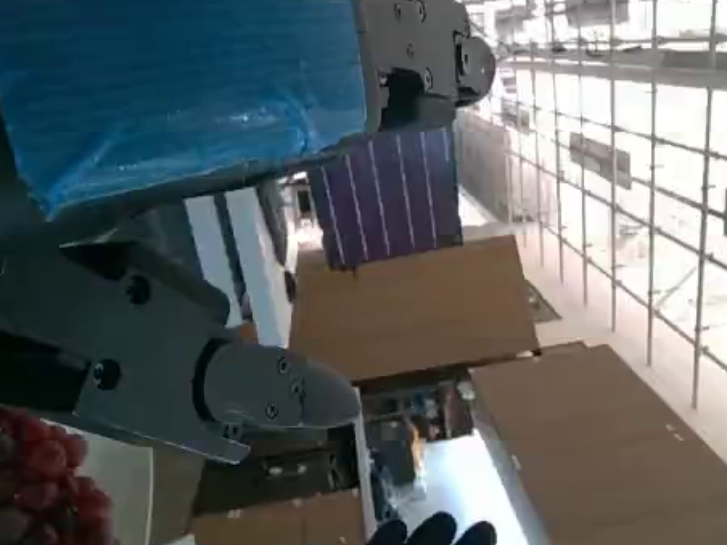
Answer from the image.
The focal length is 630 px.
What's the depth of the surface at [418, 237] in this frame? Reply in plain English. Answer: Looks like 62.9 inches.
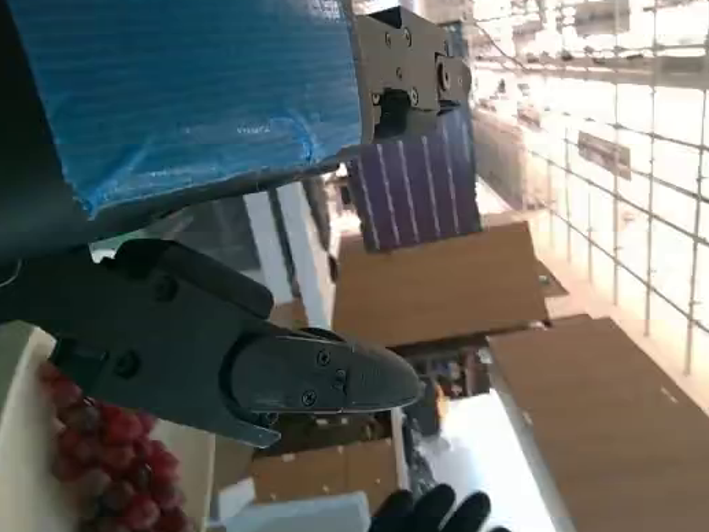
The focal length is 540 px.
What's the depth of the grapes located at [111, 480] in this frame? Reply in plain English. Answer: Looks like 14.2 inches.
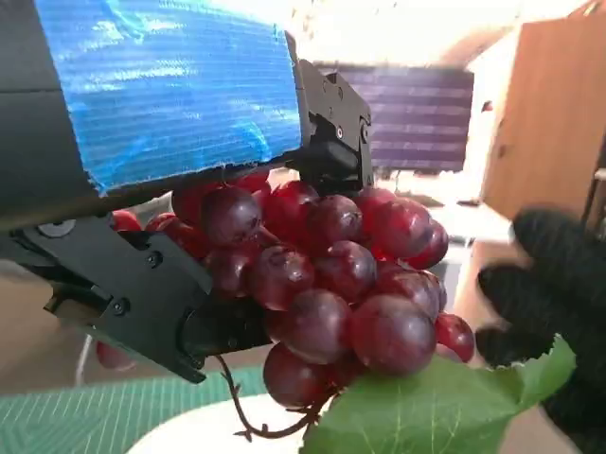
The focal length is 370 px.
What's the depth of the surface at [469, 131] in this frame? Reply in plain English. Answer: Looks like 50.6 inches.
